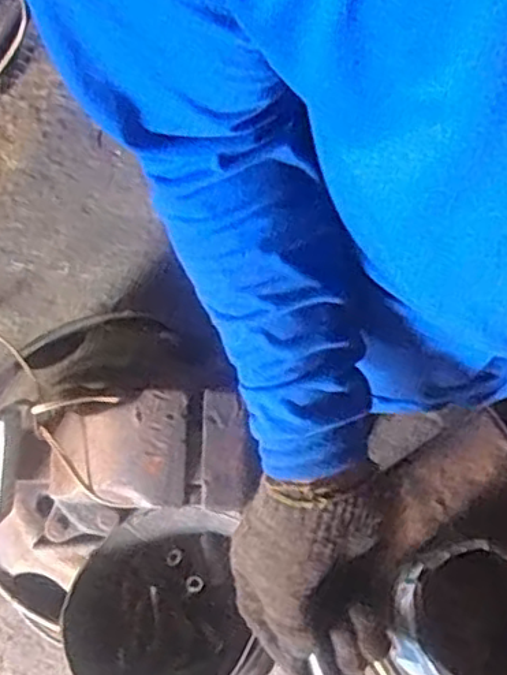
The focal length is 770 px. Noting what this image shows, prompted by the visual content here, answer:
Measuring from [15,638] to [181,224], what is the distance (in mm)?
1128

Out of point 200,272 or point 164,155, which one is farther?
point 200,272

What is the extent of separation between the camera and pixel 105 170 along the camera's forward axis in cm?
156.4

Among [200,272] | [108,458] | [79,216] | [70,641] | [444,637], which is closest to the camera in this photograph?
[200,272]

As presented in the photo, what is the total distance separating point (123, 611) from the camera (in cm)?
97.8

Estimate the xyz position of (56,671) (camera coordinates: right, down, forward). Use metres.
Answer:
(-0.344, 0.584, 1.337)

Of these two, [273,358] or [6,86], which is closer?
[273,358]

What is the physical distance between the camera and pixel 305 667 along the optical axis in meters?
0.538

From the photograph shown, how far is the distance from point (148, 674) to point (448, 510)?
0.462 meters

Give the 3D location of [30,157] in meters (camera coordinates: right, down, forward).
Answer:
(-0.461, -0.372, 1.573)

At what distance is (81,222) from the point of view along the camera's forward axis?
5.025ft

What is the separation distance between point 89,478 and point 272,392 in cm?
47.0

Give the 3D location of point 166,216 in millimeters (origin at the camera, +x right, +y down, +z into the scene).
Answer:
(-53, -73, 463)

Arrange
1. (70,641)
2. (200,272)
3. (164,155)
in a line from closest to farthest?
(164,155), (200,272), (70,641)

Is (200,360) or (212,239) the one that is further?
(200,360)

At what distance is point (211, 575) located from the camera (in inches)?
40.60

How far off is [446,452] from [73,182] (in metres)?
0.927

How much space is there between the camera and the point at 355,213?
1.469ft

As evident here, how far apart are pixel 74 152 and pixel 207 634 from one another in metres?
1.009

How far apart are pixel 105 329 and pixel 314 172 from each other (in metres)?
0.842

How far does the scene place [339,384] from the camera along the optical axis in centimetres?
49.0

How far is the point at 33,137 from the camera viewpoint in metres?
1.583

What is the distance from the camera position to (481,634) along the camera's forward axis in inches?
40.51
